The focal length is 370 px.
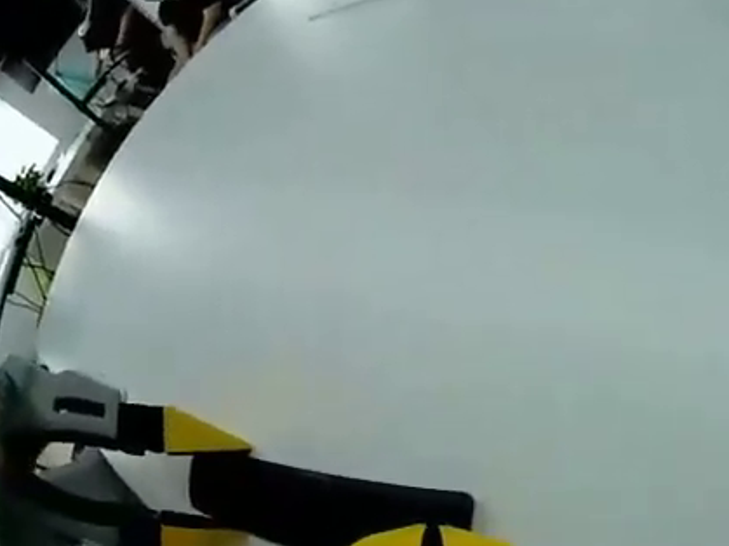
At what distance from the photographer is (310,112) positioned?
11.25 inches

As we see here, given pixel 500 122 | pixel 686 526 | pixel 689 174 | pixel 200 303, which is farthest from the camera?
pixel 200 303

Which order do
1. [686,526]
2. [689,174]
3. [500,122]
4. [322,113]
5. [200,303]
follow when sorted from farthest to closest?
[322,113], [200,303], [500,122], [689,174], [686,526]

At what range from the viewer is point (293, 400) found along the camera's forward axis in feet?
0.567

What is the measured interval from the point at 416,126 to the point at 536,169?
0.084 meters

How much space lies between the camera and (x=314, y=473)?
14.6cm

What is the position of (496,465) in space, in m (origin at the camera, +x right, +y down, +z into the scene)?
(0.049, 0.073, 0.119)

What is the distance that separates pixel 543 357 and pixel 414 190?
111 millimetres

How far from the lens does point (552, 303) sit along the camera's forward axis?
0.138 meters

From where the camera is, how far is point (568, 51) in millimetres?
206

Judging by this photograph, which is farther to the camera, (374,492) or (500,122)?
(500,122)

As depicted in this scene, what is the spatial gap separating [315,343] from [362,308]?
0.098 ft

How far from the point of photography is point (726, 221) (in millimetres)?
113

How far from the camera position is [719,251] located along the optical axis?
0.110 metres

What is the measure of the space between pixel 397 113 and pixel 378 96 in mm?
34

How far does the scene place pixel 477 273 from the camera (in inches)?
6.25

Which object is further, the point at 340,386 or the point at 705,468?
the point at 340,386

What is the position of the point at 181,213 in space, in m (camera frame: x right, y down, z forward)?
(-0.172, -0.063, 0.313)

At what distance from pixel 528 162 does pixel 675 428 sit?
14.6 cm

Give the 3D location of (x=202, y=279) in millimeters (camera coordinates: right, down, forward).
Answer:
(-118, 0, 250)

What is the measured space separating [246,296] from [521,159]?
17.6 centimetres

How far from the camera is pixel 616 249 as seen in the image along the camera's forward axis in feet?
0.441
